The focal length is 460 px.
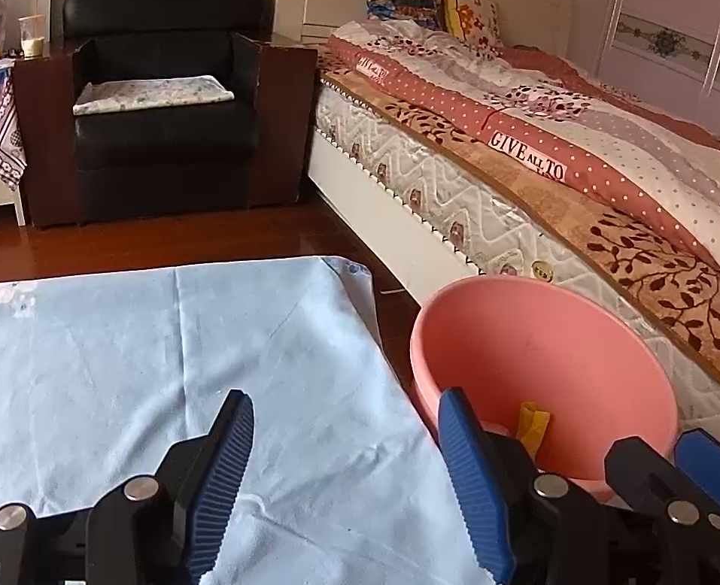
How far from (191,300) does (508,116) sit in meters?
0.72

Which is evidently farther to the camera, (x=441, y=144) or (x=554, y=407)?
(x=441, y=144)

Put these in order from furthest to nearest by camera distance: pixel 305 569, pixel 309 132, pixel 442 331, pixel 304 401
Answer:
pixel 309 132, pixel 442 331, pixel 304 401, pixel 305 569

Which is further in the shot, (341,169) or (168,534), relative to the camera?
(341,169)

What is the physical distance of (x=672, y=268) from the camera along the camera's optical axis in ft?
1.81

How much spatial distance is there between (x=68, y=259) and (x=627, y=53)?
10.959 feet

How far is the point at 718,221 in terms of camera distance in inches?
21.04

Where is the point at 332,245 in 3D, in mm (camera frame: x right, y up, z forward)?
(-84, 143, 1408)

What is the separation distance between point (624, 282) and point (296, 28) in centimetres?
168.9

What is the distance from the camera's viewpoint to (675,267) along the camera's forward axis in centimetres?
55.6

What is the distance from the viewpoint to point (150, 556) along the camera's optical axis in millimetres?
64

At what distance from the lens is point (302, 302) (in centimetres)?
38.0

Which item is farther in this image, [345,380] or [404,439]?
[345,380]

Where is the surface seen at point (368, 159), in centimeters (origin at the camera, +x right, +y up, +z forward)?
(2.2, 34.3, 116.1)

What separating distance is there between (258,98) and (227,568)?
4.289 ft

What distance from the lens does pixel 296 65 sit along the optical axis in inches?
49.47

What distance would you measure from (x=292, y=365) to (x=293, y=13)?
1.81 m

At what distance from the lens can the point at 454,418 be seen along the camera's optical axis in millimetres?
110

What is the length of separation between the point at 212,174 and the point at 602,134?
3.561ft

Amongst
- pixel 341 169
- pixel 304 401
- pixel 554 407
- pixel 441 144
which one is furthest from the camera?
pixel 341 169

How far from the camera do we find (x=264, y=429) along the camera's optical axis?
0.918ft

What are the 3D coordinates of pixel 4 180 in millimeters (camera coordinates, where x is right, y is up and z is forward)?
(-1042, 324, 1038)

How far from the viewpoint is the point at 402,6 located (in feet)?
5.60
